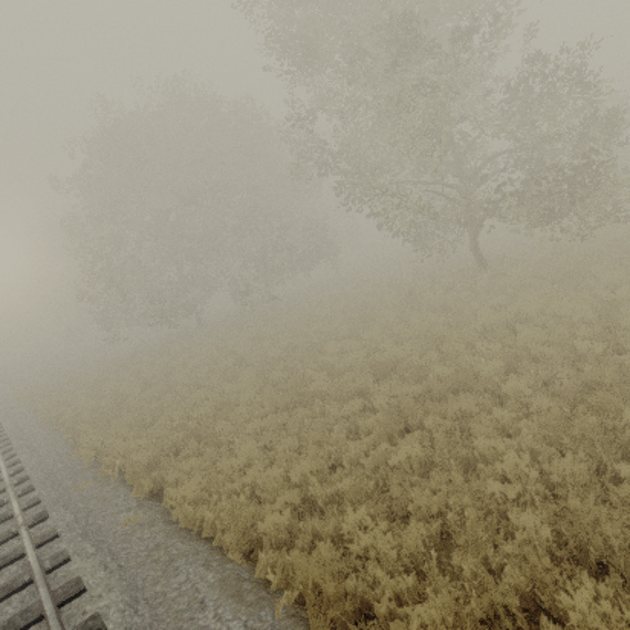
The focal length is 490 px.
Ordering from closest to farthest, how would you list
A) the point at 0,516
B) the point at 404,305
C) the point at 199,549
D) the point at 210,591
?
1. the point at 210,591
2. the point at 199,549
3. the point at 0,516
4. the point at 404,305

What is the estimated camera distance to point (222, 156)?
1256 inches

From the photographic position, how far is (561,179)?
671 inches

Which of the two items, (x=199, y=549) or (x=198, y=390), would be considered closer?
(x=199, y=549)

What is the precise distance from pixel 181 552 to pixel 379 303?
15.5 m

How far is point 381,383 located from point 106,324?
2718 centimetres

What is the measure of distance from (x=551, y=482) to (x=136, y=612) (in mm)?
5734

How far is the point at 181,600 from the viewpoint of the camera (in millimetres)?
6608

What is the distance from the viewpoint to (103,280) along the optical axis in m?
29.7

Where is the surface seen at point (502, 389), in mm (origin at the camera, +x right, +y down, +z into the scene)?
(3469, 1317, 9839)

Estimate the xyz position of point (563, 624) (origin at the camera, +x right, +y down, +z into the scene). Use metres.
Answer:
(2.36, 2.94, 5.43)

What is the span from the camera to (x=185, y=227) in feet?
103

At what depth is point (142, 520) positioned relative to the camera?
9091mm

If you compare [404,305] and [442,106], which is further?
[404,305]

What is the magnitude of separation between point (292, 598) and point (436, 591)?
65.5 inches

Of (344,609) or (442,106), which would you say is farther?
(442,106)

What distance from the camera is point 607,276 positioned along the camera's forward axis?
14887mm

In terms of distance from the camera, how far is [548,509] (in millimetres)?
6247

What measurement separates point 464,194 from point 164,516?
17674 mm

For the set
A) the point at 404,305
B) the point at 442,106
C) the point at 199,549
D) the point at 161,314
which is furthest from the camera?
the point at 161,314
